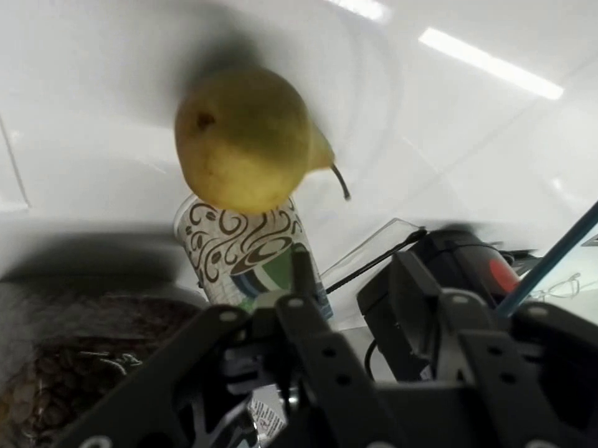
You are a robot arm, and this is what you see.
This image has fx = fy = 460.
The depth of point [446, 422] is 87 mm.
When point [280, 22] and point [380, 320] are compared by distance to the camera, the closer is point [280, 22].
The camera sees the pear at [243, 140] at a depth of 184 mm.
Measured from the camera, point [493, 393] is 86 mm away.
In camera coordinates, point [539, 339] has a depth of 117 mm.
